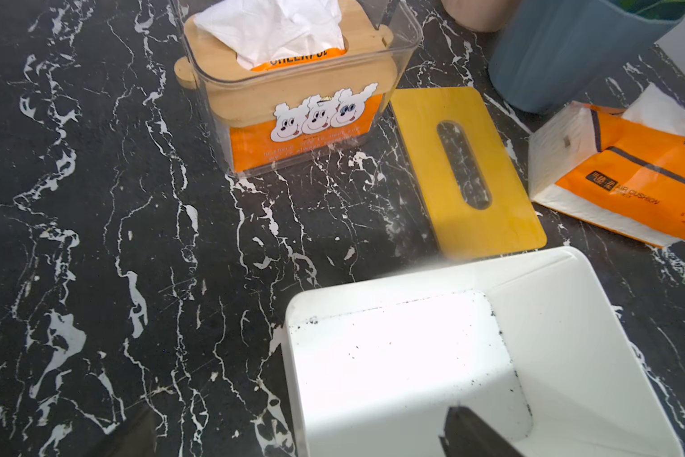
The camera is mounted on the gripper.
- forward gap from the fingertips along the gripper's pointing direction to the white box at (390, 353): 5.0 inches.
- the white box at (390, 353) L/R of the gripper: Right.
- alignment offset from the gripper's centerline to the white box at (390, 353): 2.8 inches to the right / 3.8 inches down.
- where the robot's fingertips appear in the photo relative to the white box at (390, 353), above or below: Below.
